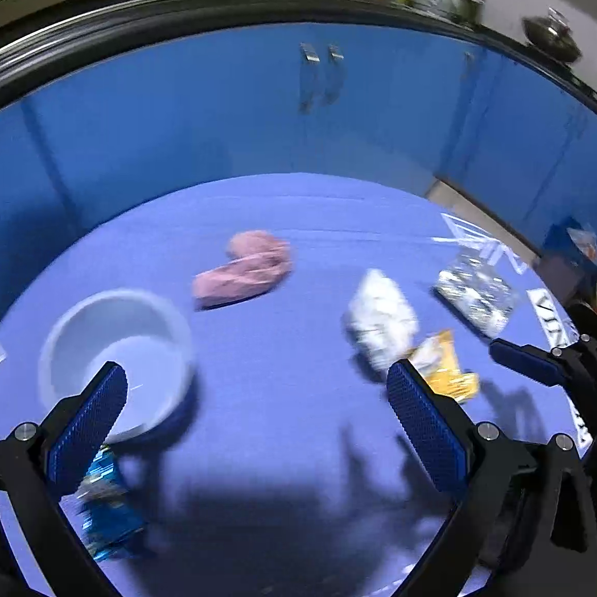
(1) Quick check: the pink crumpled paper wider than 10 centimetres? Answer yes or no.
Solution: no
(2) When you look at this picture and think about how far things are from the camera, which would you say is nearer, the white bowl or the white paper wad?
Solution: Checking the white bowl against the white paper wad, the one with less depth is the white bowl.
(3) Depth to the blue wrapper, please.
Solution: The blue wrapper sits 12.9 centimetres from the camera.
